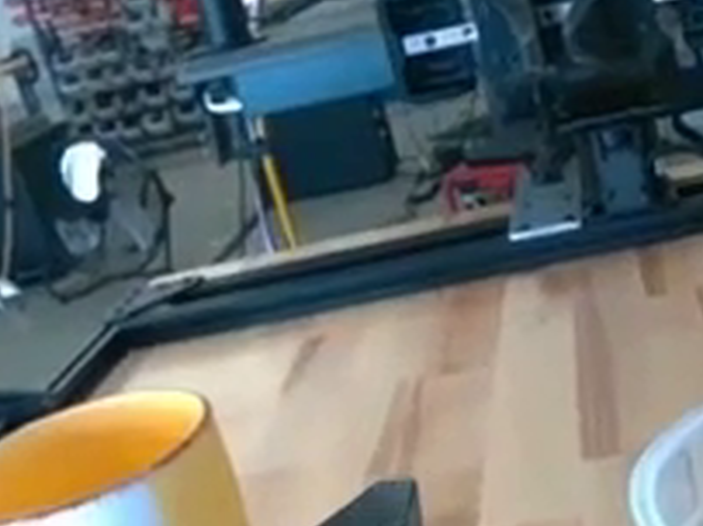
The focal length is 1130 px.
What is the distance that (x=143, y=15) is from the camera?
139.06 inches

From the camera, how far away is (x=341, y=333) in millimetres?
535

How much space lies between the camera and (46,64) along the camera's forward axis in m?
3.582

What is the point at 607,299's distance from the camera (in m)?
0.487

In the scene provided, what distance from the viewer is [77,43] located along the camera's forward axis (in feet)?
11.697

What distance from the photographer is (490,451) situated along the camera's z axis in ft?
1.316

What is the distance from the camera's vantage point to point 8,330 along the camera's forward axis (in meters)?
3.146

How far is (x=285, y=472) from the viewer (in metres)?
0.431
